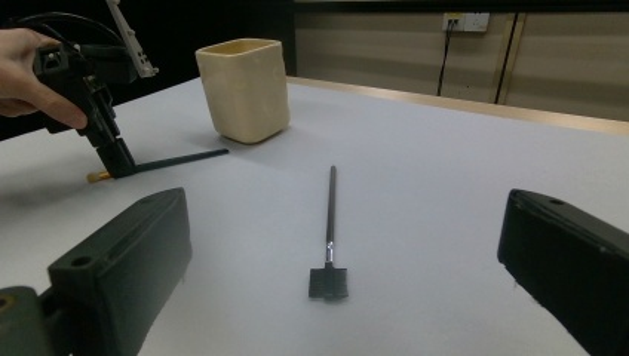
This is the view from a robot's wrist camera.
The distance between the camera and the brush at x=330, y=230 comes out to 255mm.
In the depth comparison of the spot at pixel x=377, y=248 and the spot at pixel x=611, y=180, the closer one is the spot at pixel x=377, y=248.
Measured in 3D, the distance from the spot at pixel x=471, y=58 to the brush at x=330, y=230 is 1367mm.
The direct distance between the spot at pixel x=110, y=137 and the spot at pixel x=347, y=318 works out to 302mm.
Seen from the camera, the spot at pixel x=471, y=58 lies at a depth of 1336mm.
